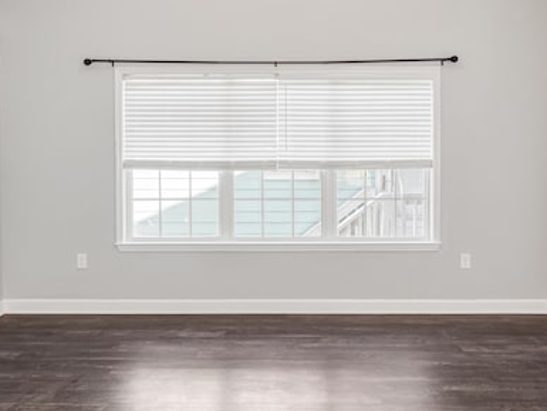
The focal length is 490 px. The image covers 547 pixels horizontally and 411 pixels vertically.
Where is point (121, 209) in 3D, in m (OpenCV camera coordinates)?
(-1.30, 0.03, 4.25)

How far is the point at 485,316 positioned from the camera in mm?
4137

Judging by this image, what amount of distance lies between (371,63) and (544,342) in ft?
8.20

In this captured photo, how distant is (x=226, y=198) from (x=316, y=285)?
1.07 m

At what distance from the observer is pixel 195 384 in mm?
2887

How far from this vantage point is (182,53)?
13.5 feet

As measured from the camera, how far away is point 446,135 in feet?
13.4

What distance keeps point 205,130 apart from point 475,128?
2.30 metres

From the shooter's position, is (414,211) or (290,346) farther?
(414,211)

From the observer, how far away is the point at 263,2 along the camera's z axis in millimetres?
4045

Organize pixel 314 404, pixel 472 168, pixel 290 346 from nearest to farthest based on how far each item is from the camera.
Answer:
pixel 314 404
pixel 290 346
pixel 472 168

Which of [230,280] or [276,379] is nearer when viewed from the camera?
[276,379]

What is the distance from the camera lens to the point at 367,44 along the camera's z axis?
13.3 ft

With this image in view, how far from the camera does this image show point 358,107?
13.6 ft

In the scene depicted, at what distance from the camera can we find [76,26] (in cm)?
410

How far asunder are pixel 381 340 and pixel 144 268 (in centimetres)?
206

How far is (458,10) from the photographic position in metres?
4.01

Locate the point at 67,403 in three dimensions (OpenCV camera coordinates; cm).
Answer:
(-109, 105, 270)

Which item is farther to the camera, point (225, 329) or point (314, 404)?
point (225, 329)

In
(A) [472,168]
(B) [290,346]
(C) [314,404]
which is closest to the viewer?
(C) [314,404]

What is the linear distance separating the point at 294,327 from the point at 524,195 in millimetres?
2233

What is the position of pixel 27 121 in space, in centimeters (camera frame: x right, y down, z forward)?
(-208, -72, 417)

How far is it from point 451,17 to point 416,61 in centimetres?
47
